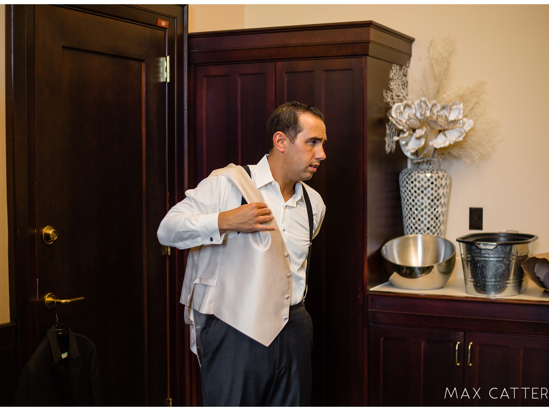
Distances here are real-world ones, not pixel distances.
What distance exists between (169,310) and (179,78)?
1.19 metres

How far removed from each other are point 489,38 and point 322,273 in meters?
1.59

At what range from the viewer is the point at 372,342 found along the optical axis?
2.63 meters

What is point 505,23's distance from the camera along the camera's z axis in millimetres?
2891

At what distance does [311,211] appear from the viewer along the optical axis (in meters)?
2.09

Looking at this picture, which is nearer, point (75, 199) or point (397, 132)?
point (75, 199)

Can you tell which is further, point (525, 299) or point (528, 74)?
point (528, 74)

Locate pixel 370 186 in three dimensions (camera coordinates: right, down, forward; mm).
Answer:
(467, -92, 2611)

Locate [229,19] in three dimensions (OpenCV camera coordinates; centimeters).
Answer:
(-27, -114, 328)

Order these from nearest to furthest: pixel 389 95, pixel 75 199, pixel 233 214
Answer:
pixel 233 214, pixel 75 199, pixel 389 95

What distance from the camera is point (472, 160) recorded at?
2965mm

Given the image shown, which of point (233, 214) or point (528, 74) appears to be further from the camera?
point (528, 74)

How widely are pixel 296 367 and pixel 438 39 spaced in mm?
2013

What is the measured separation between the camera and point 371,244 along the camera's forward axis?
2.65 metres

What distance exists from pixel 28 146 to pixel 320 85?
1339 mm

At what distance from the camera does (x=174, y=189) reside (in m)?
2.74

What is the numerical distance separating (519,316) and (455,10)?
1694mm

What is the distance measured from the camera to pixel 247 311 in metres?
1.84

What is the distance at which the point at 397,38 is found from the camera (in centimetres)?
285

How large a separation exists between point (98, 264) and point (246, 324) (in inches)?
37.0

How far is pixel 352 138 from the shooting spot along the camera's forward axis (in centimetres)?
260

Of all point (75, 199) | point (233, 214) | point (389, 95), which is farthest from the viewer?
point (389, 95)

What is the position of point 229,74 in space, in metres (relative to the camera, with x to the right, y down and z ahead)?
(-0.23, -0.67, 2.76)
